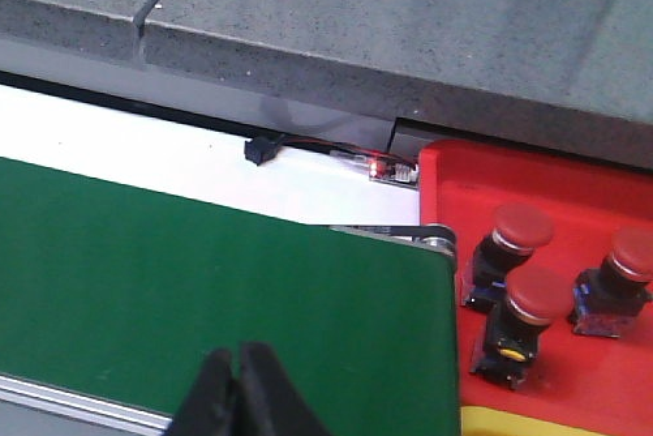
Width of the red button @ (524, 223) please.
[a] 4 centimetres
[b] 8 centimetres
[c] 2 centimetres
a
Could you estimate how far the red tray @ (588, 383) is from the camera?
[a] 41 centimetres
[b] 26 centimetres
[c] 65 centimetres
a
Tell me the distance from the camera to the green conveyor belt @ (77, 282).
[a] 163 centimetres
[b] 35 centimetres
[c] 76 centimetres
b
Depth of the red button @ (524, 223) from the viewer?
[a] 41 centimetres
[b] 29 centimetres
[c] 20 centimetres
a
